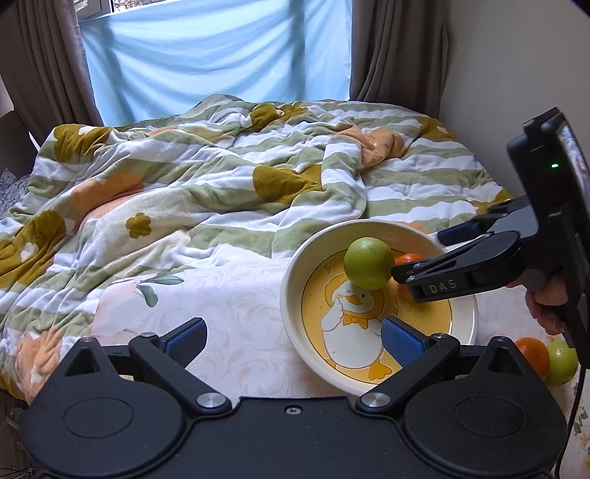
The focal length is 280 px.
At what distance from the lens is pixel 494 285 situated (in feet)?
0.430

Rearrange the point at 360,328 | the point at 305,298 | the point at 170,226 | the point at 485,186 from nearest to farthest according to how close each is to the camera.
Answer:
the point at 360,328 < the point at 305,298 < the point at 170,226 < the point at 485,186

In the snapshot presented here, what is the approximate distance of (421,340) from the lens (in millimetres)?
98

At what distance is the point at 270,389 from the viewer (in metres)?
0.219

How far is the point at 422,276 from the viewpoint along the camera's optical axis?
0.579 ft

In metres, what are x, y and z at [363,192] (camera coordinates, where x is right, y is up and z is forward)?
(0.168, 0.117, 0.666)

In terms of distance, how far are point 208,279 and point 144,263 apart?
334mm

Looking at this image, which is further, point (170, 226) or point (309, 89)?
point (309, 89)

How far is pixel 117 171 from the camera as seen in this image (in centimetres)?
65.0

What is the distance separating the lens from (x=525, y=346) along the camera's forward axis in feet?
0.614

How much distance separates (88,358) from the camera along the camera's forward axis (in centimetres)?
7.2

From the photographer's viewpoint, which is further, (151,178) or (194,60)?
(194,60)

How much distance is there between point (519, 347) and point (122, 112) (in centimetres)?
166.2

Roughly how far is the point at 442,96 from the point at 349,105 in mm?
493

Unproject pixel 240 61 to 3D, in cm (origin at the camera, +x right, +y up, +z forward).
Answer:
(-25.5, 85.5, 112.1)

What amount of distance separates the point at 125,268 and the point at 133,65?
43.26 inches

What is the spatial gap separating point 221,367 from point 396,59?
1.384m

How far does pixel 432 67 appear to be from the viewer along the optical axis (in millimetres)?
1011

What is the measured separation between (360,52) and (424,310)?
4.069 ft

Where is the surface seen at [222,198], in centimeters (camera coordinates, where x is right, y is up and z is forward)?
(-17.0, 9.7, 64.1)

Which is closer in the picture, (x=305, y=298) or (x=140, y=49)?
(x=305, y=298)

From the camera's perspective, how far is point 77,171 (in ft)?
2.265

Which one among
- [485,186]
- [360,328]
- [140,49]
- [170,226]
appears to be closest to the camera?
[360,328]
